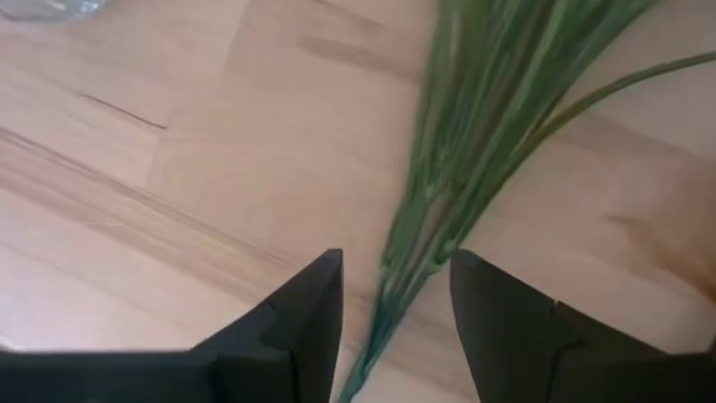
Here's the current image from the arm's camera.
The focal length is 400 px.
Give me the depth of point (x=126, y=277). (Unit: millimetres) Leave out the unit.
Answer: 161
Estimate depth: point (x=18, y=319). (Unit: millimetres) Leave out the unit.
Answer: 169
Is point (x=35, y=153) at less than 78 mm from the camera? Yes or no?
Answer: no
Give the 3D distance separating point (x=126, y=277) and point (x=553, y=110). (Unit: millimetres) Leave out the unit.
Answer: 176
